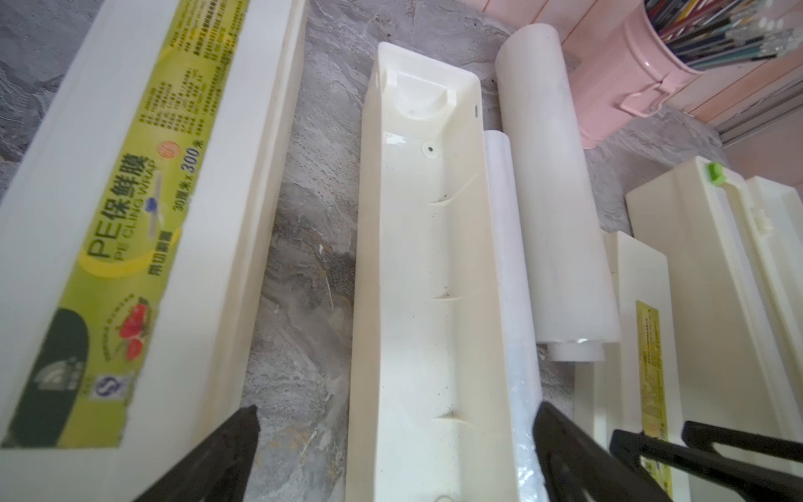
How far is the pink pencil cup from the end effector fingertips? The separation between the fingertips and the pink pencil cup measures 36.9 centimetres.
displacement to the yellow-green label at x=71, y=412, fingertip origin, gripper axes For the jaws to reach the yellow-green label at x=71, y=412, they need to travel 10.2 centimetres to the left, 0.7 centimetres up and 0.4 centimetres back.
